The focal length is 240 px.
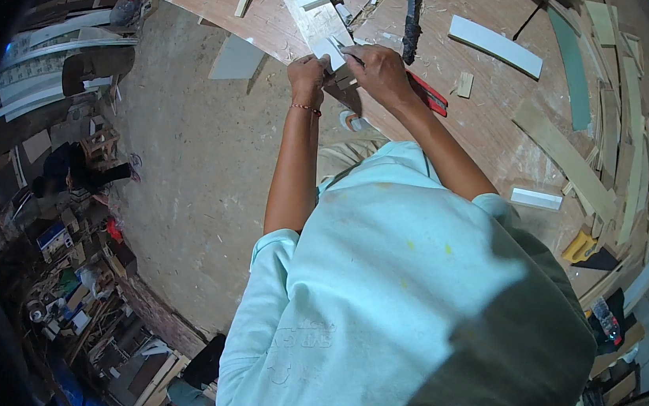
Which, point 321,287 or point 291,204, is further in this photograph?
point 291,204

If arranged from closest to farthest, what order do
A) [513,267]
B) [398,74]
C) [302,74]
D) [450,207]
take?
[513,267]
[450,207]
[398,74]
[302,74]

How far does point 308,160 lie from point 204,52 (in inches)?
59.66

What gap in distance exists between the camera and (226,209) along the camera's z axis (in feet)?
5.715

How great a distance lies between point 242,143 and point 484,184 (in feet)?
4.734

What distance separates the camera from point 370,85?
0.288 meters

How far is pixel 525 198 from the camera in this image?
0.382m

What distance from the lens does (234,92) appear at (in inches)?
51.44

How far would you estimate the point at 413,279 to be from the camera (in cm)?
18.9

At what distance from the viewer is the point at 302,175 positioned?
31.7cm

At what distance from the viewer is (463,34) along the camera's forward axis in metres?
0.298

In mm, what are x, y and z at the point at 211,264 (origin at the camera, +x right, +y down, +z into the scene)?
(-1118, 596, 2144)

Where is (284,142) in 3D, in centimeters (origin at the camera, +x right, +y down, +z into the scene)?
(-5.6, -8.2, 32.4)

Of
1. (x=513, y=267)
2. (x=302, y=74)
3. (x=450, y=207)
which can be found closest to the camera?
(x=513, y=267)

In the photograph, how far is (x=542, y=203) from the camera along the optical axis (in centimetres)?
37.1

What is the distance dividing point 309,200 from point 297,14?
370 millimetres

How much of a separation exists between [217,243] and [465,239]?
2107 millimetres

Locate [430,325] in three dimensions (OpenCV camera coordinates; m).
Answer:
(0.077, 0.093, 0.153)

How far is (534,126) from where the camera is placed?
0.312m

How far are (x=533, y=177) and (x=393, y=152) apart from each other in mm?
322

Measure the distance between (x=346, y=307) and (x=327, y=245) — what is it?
63 mm

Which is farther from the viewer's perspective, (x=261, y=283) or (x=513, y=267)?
(x=261, y=283)

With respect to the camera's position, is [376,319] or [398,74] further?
[398,74]
